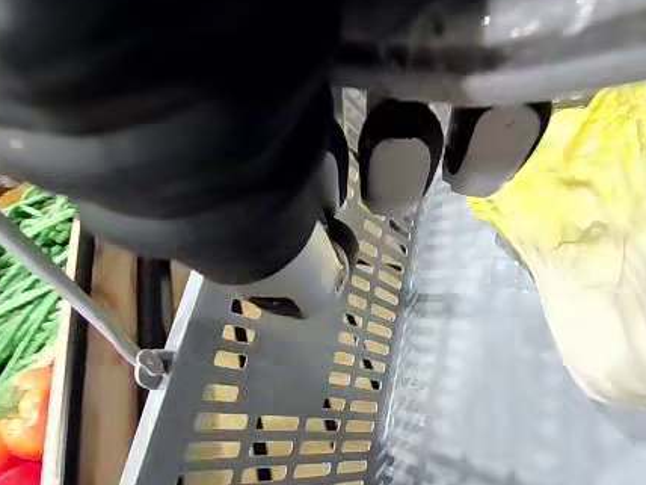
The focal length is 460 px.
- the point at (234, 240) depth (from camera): 7.4 cm.
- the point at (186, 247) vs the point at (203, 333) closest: The point at (186, 247).
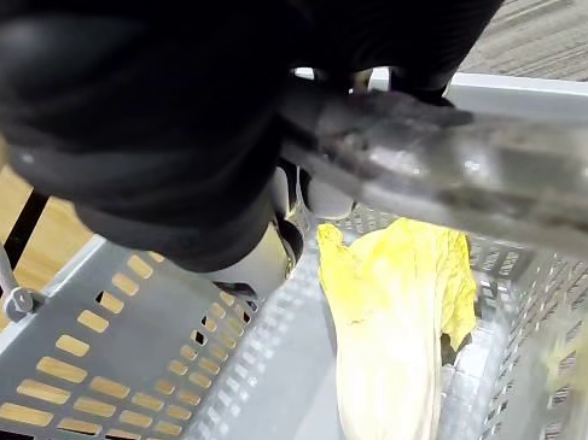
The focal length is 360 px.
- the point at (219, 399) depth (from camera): 31.7 cm.
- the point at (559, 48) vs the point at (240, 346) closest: The point at (240, 346).
